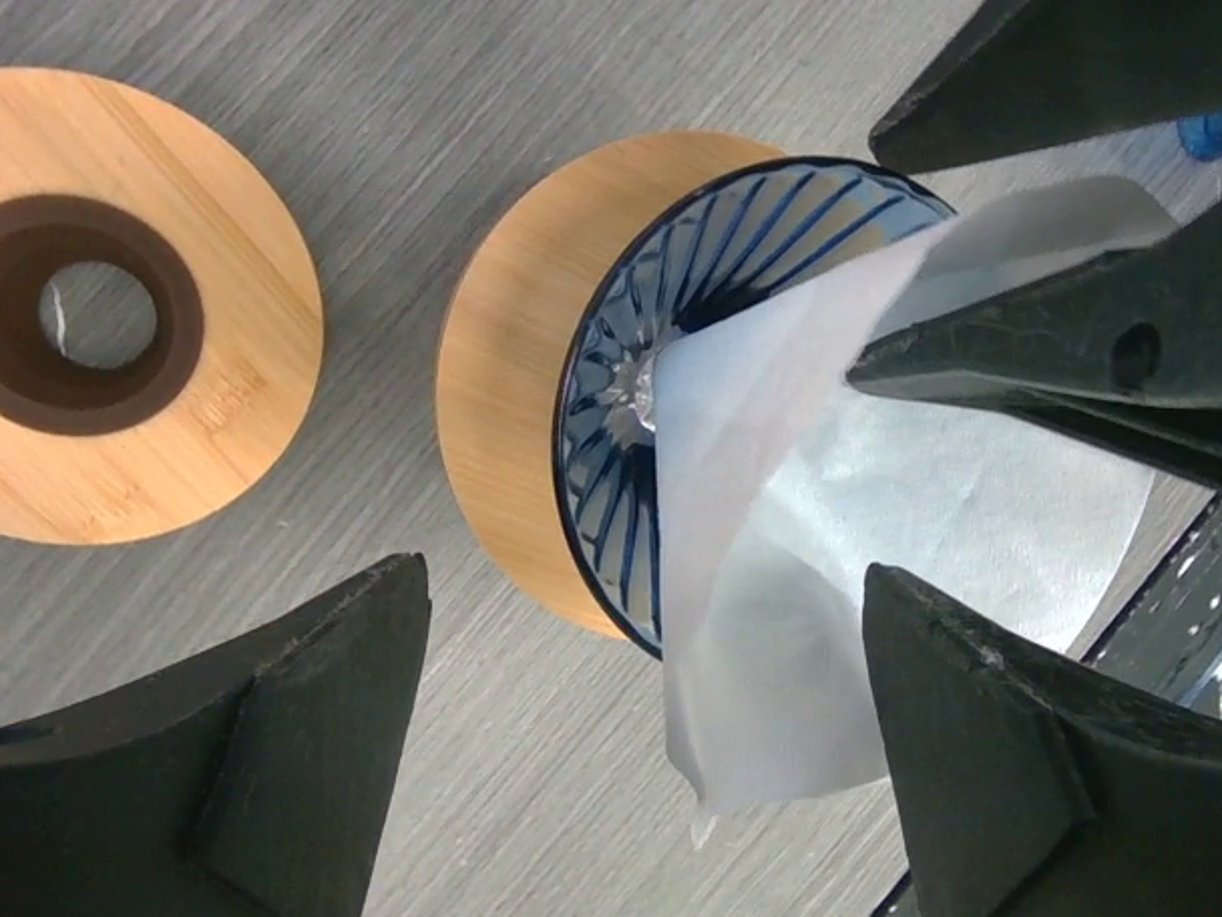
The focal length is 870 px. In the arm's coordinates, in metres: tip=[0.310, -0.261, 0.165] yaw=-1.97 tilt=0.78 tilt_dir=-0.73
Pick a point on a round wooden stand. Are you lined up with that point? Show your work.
Round wooden stand: at (15, 171)
Going straight down, the gripper lands at: (634, 564)
Error right in the image ≈ -0.125 m
Error up in the image ≈ 0.080 m
Image right, in the arm's axes = (cos(yaw), sin(yaw)) = (cos(-1.97), sin(-1.97)) = (-0.389, -0.921)
Image up, in the arm's axes = (-sin(yaw), cos(yaw)) = (0.921, -0.389)
Move = error right · image right + error up · image up = -0.125 · (-0.389, -0.921) + 0.080 · (0.921, -0.389) = (0.122, 0.084) m
Target = tip + move = (0.310, -0.261) + (0.122, 0.084) = (0.432, -0.177) m
Length of the move = √(0.122² + 0.084²) = 0.148 m
Lined up (within 0.02 m)? 0.148 ≥ 0.02, so no
